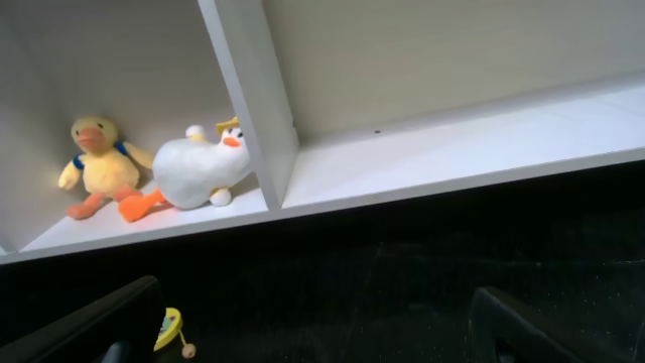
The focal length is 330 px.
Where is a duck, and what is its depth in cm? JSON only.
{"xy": [104, 165], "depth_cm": 41.9}
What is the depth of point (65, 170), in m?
0.42
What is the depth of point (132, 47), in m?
0.41
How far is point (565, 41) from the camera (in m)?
0.43
